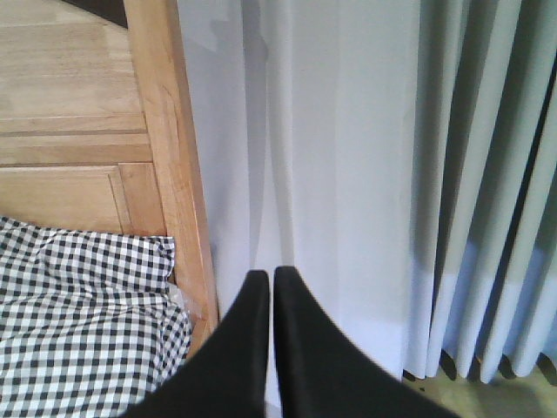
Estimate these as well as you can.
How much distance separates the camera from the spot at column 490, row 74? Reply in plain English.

Measured from the camera, the spot at column 490, row 74 is 804mm away.

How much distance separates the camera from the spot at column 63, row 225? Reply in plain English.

Measured from the camera, the spot at column 63, row 225 is 807mm away.

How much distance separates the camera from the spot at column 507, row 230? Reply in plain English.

Measured from the camera, the spot at column 507, row 230 is 949mm away.

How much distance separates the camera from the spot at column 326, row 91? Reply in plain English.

Measured from the camera, the spot at column 326, row 91 is 766mm away.

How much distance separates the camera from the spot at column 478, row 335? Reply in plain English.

Measured from the camera, the spot at column 478, row 335 is 1133mm away.

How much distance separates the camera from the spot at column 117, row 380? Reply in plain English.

Measured from the camera, the spot at column 117, row 380 is 601mm away.

